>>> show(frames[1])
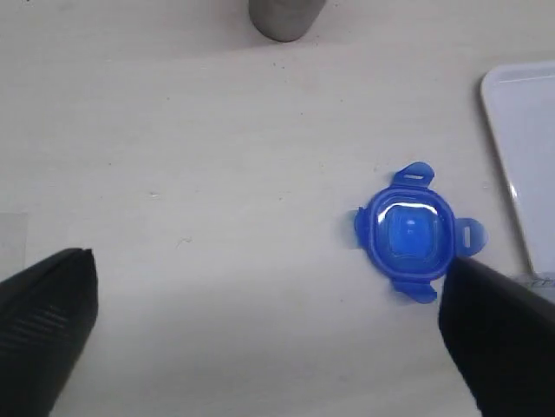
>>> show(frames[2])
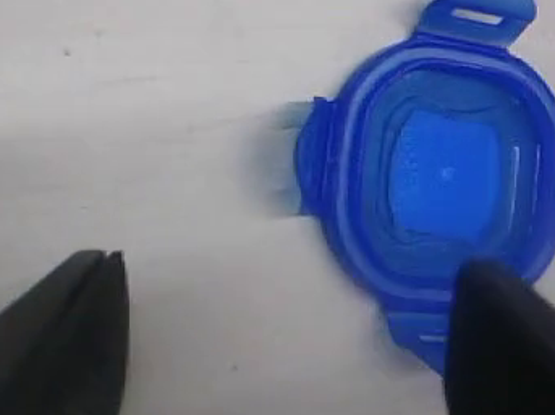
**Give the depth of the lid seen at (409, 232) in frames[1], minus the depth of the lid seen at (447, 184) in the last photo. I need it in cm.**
12.9

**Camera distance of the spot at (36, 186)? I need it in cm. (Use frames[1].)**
33.7

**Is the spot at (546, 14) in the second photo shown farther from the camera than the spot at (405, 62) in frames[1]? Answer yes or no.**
no

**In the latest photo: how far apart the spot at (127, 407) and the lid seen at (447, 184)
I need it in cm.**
11.2

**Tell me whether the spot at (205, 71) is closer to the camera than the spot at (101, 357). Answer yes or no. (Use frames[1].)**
no

